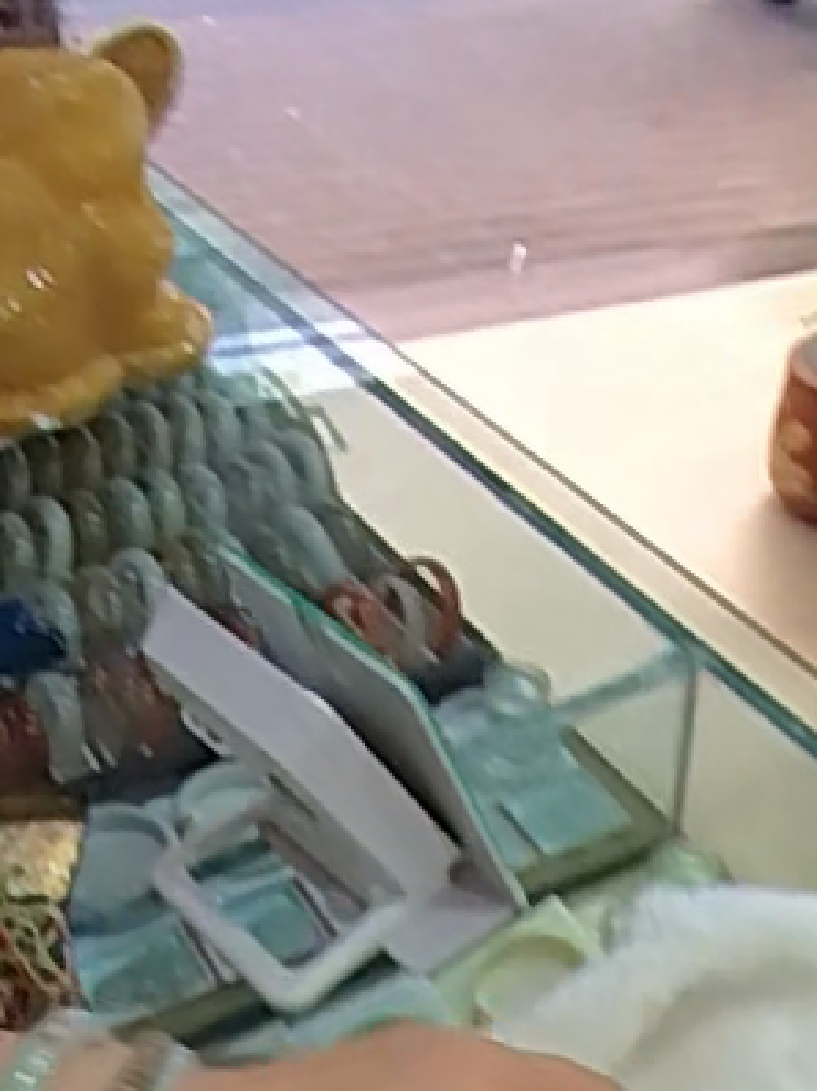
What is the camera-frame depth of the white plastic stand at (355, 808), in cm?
59.6
